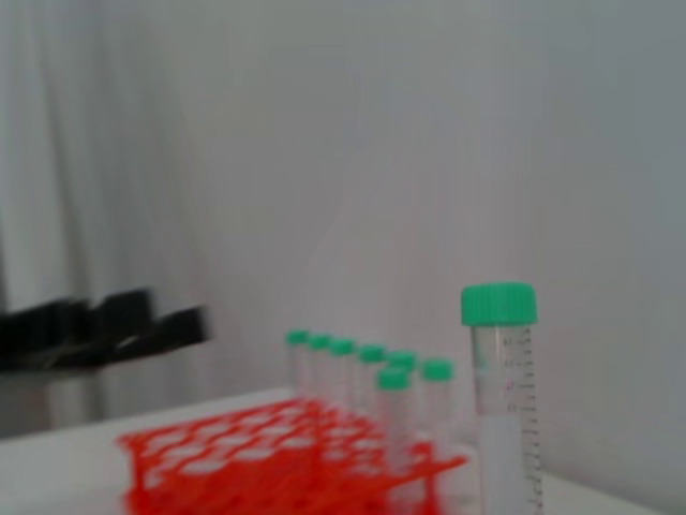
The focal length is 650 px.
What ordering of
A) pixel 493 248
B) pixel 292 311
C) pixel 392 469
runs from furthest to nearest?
pixel 292 311, pixel 493 248, pixel 392 469

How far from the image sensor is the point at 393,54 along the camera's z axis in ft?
2.080

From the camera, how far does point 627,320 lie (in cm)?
47.5

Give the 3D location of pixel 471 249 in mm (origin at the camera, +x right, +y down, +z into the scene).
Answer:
(108, -9, 582)

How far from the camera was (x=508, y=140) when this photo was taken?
1.778 ft

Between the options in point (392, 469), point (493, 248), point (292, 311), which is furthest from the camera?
point (292, 311)

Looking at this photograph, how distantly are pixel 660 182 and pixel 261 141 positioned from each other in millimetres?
482

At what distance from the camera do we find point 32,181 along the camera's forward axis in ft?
3.488

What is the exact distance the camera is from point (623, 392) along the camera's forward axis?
483 millimetres

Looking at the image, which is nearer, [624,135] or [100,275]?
[624,135]

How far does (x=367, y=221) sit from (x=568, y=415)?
0.278m

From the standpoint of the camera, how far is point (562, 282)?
514 mm

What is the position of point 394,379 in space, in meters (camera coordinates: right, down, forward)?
(0.025, 0.067, 0.359)

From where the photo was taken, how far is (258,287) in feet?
2.715

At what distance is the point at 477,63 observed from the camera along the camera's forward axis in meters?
0.563

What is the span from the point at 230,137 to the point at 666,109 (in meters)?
0.540

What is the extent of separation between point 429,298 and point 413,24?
10.24 inches

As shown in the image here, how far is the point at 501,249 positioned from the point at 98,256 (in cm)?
75.1

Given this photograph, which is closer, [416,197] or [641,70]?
[641,70]

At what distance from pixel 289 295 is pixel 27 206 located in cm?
54.3

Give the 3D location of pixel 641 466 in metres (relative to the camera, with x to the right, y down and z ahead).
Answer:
(0.211, 0.150, 0.475)

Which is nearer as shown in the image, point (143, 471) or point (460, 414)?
point (143, 471)

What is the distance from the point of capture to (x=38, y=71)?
41.91 inches
